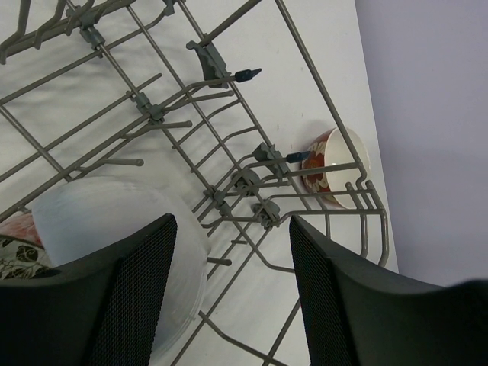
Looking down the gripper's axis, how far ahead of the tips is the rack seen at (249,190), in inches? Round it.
around 5 in

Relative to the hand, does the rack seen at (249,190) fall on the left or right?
right

